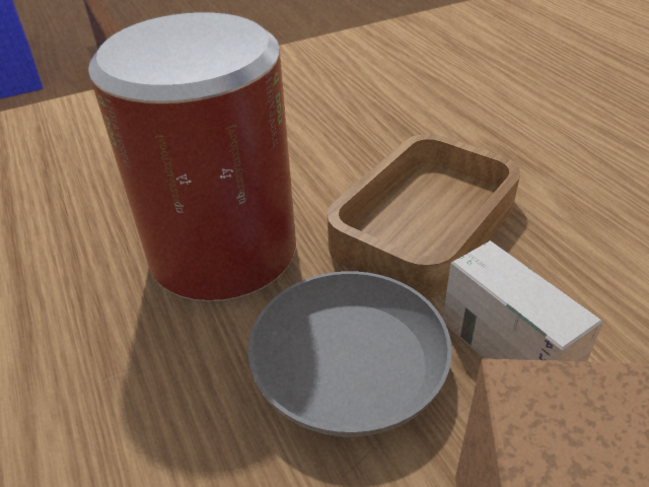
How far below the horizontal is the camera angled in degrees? 42°
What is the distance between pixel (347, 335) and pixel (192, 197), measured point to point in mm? 88 mm
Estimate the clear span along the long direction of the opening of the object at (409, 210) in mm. 90 mm
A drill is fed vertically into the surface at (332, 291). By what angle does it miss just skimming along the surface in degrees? 38°
